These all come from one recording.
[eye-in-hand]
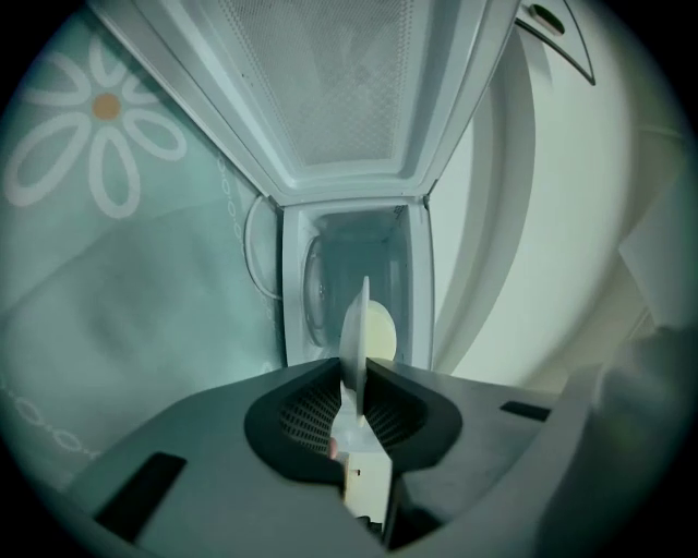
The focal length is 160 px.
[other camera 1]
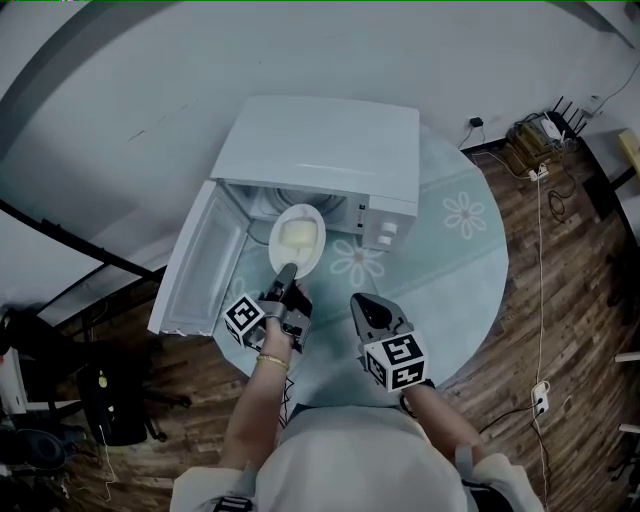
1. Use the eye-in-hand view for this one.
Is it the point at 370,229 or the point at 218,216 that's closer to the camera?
That's the point at 218,216.
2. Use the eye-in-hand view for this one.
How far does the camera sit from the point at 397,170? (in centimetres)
Looks like 18.5 centimeters.
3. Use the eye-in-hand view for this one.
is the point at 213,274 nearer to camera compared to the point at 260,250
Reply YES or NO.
YES
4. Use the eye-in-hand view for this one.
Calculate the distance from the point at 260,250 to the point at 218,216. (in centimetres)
roughly 8.4 centimeters
